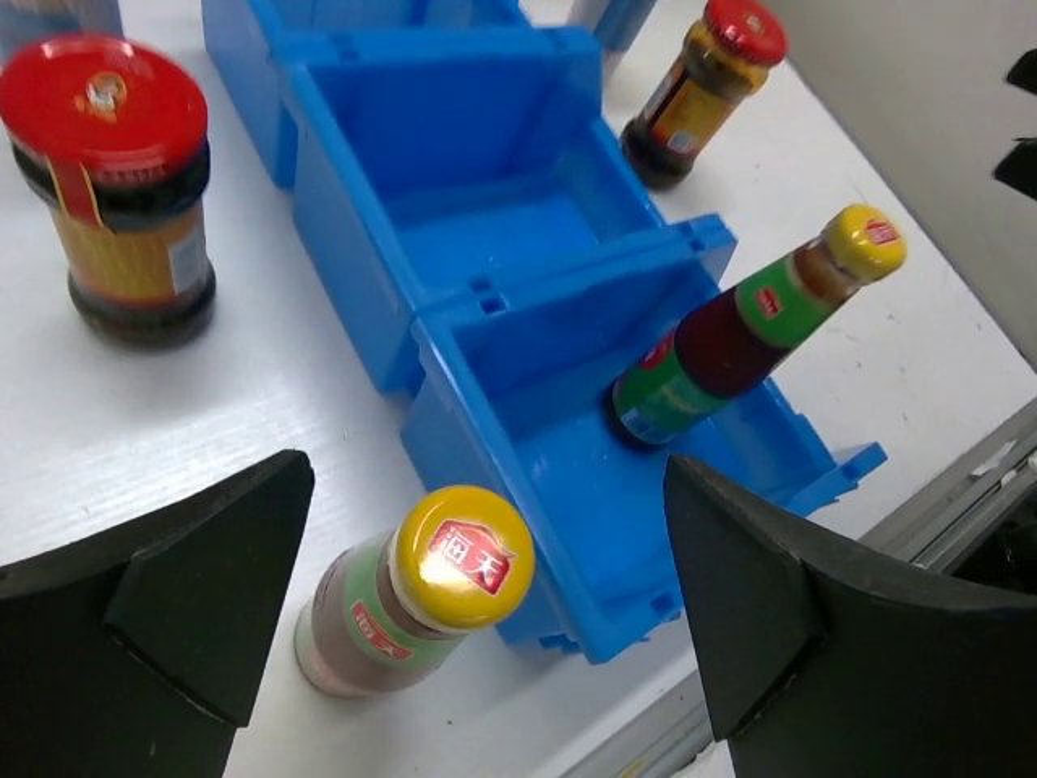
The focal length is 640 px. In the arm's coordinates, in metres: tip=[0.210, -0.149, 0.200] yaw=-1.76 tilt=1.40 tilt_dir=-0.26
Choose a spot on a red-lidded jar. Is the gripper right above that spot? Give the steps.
Red-lidded jar: at (106, 120)
Where the gripper would land: (474, 475)
Offset right in the image ≈ -0.123 m
Offset up in the image ≈ 0.132 m
Image right, in the arm's axes = (cos(yaw), sin(yaw)) = (cos(-1.76), sin(-1.76)) = (-0.188, -0.982)
Image up, in the arm's axes = (-sin(yaw), cos(yaw)) = (0.982, -0.188)
Move = offset right × image right + offset up × image up = -0.123 × (-0.188, -0.982) + 0.132 × (0.982, -0.188) = (0.153, 0.096) m
New position = tip + move = (0.210, -0.149) + (0.153, 0.096) = (0.363, -0.053) m
Length of the move = √(0.153² + 0.096²) = 0.181 m
Lined up (within 0.02 m)? 0.181 ≥ 0.02, so no
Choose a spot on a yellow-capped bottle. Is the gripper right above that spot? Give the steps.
Yellow-capped bottle: at (725, 347)
Where the gripper would land: (474, 475)
Offset right in the image ≈ 0.151 m
Offset up in the image ≈ 0.115 m
Image right, in the arm's axes = (cos(yaw), sin(yaw)) = (cos(-1.76), sin(-1.76)) = (-0.188, -0.982)
Image up, in the arm's axes = (-sin(yaw), cos(yaw)) = (0.982, -0.188)
Move = offset right × image right + offset up × image up = 0.151 × (-0.188, -0.982) + 0.115 × (0.982, -0.188) = (0.085, -0.170) m
New position = tip + move = (0.210, -0.149) + (0.085, -0.170) = (0.295, -0.319) m
Length of the move = √(0.085² + (-0.170)²) = 0.190 m
Lined up (within 0.02 m)? 0.190 ≥ 0.02, so no
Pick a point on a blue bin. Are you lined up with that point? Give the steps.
Blue bin: at (520, 360)
Where the gripper would land: (474, 475)
Offset right in the image ≈ 0.071 m
Offset up in the image ≈ 0.128 m
Image right, in the arm's axes = (cos(yaw), sin(yaw)) = (cos(-1.76), sin(-1.76)) = (-0.188, -0.982)
Image up, in the arm's axes = (-sin(yaw), cos(yaw)) = (0.982, -0.188)
Move = offset right × image right + offset up × image up = 0.071 × (-0.188, -0.982) + 0.128 × (0.982, -0.188) = (0.112, -0.094) m
New position = tip + move = (0.210, -0.149) + (0.112, -0.094) = (0.322, -0.243) m
Length of the move = √(0.112² + (-0.094)²) = 0.146 m
Lined up (within 0.02 m)? 0.146 ≥ 0.02, so no
